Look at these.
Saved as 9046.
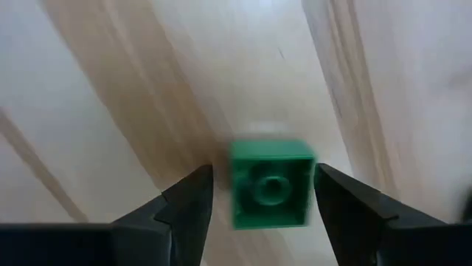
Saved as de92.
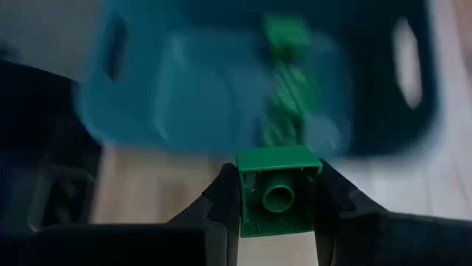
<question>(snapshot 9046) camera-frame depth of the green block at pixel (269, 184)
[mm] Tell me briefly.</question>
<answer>It's 112 millimeters away.</answer>
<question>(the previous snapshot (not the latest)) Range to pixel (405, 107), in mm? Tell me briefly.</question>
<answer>I'd say 118 millimeters.</answer>
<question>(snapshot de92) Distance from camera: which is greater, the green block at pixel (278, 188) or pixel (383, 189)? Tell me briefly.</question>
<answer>I'd go with pixel (383, 189).</answer>
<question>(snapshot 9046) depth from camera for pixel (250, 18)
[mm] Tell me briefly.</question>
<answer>Somewhere near 100 millimeters.</answer>
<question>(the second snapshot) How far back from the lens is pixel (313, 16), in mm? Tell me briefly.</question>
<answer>That's 211 millimeters.</answer>
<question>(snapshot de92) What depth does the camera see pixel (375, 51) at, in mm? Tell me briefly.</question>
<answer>The camera is 185 millimeters from pixel (375, 51).</answer>
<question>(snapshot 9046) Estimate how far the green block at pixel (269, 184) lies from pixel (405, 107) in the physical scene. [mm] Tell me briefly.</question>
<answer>About 78 millimeters, straight-line.</answer>
